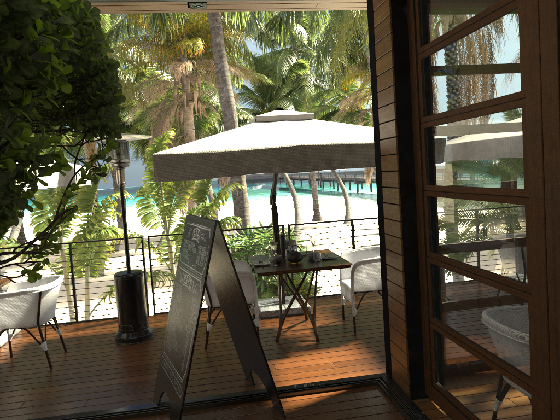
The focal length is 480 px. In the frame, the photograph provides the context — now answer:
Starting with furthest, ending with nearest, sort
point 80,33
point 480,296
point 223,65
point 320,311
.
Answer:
point 223,65 → point 320,311 → point 480,296 → point 80,33

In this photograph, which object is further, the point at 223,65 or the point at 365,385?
the point at 223,65

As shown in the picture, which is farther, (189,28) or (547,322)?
(189,28)

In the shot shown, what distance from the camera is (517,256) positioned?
234 cm

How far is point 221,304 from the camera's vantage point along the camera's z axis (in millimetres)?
3859

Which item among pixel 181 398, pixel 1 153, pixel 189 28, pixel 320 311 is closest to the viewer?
pixel 1 153

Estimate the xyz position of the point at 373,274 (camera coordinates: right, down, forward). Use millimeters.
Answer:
(937, 739, 4872)

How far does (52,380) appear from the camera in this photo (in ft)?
13.8

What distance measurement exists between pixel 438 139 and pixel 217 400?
2407 mm

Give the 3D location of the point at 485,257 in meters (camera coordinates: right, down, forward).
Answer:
(1.11, 0.31, 2.61)

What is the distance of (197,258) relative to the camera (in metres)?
3.29

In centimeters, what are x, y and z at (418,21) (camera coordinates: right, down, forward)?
(90, -117, 316)

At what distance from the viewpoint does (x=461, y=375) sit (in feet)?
9.72

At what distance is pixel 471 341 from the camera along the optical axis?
2.81 m

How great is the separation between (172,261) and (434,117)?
991 cm

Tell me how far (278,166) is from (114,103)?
9.11ft

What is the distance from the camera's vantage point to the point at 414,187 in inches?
132

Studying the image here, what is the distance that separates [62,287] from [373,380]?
1659 cm

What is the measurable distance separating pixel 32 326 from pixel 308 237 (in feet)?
74.4

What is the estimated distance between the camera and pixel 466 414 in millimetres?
2922

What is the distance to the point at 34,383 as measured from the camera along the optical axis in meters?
4.16

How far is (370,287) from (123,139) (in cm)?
310

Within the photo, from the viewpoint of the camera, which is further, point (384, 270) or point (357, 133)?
point (357, 133)
